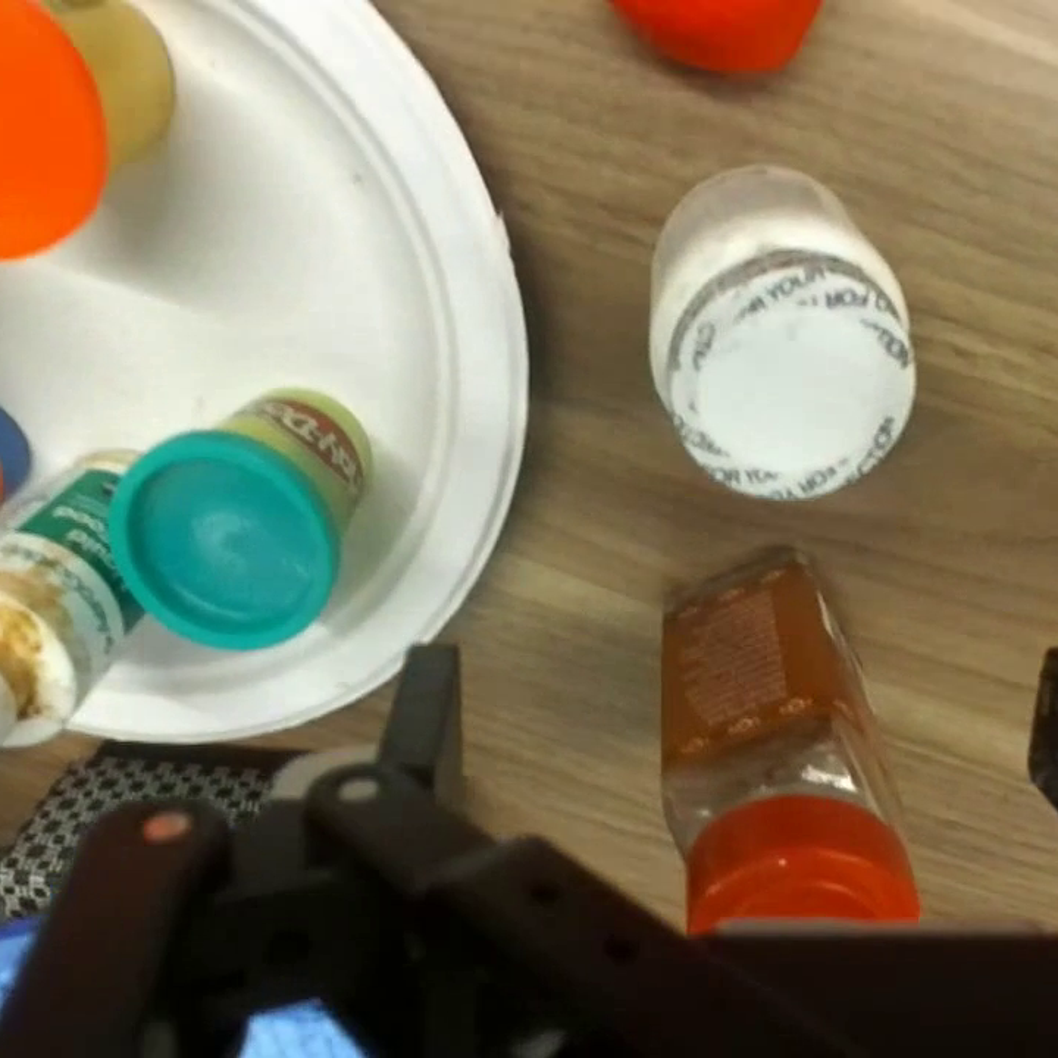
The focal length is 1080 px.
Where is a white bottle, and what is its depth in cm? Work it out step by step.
Location: (782, 362)
Edges: (651, 332), (908, 332)
Size in pixels = 908 - 651 = 257 px
Real size ≈ 4.3 cm
Distance from the camera = focal length × real size / size in pixels = 1080 × 4.3 / 257 = 18.1 cm
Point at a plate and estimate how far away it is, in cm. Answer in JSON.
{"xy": [285, 259], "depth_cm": 25.8}
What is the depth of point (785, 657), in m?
0.238
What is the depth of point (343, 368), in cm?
26.9
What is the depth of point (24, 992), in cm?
8.6
